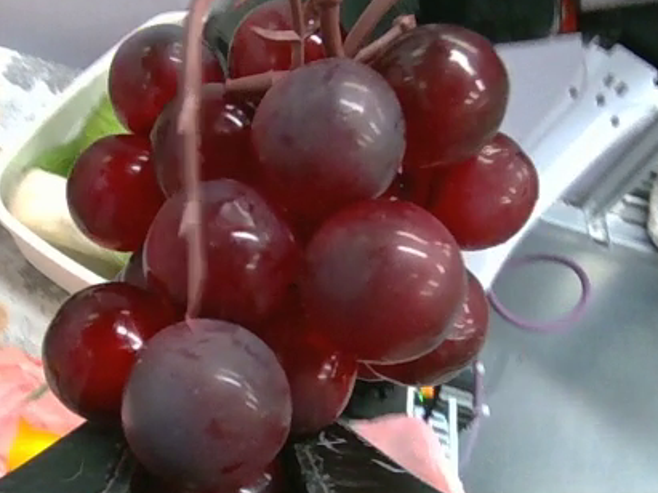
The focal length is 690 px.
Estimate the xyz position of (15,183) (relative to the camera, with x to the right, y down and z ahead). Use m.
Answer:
(-0.256, -0.052, 0.536)

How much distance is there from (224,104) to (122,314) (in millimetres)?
35

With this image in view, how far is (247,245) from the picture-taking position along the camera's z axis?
9.0 centimetres

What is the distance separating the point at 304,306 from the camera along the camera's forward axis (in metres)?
0.092

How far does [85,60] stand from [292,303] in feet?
2.438

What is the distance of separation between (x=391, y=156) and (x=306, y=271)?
19 millimetres

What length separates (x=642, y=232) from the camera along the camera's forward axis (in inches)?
33.68

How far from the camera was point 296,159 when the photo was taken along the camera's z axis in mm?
91

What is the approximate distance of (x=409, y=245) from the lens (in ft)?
0.287

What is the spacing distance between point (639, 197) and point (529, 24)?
78.4cm

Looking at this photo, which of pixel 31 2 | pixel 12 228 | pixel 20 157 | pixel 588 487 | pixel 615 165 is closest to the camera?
pixel 12 228

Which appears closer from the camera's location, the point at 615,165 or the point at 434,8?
the point at 434,8

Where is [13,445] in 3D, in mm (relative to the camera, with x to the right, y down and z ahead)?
(-189, 120, 385)

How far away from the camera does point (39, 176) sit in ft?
1.671

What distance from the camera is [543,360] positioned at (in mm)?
684

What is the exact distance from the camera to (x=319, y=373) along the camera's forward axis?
0.095 meters

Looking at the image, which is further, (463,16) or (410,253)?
(463,16)

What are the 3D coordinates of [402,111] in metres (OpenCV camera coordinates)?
(0.009, -0.018, 0.096)

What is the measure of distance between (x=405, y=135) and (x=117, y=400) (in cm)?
5.6

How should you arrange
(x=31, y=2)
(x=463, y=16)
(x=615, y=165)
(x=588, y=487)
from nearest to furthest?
1. (x=463, y=16)
2. (x=588, y=487)
3. (x=31, y=2)
4. (x=615, y=165)

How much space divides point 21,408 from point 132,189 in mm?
336

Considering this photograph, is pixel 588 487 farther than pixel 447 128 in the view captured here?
Yes

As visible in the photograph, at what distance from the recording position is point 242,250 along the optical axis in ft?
0.294
